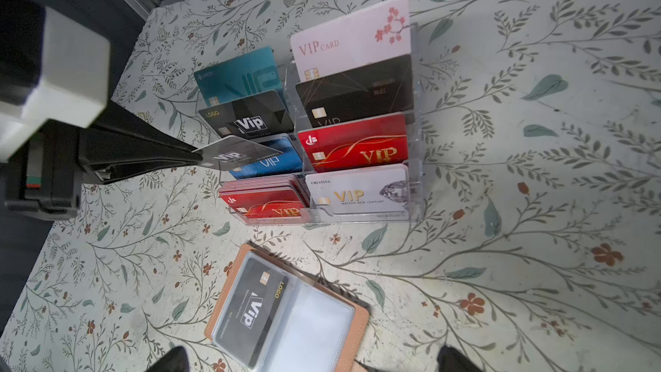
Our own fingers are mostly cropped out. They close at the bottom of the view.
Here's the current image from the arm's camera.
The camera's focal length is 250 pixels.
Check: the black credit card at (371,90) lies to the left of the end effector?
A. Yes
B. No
B. No
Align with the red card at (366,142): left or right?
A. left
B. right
B. right
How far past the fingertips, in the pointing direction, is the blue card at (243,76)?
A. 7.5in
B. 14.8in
A. 7.5in
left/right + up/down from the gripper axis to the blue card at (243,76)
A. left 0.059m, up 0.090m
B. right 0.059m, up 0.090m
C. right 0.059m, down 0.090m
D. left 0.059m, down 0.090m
A. left 0.059m, up 0.090m
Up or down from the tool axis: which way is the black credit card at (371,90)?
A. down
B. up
B. up
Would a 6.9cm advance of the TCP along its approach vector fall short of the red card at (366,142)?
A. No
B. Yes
B. Yes
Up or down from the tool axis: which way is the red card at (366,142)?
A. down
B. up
B. up
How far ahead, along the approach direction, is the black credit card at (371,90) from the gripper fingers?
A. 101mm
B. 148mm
B. 148mm
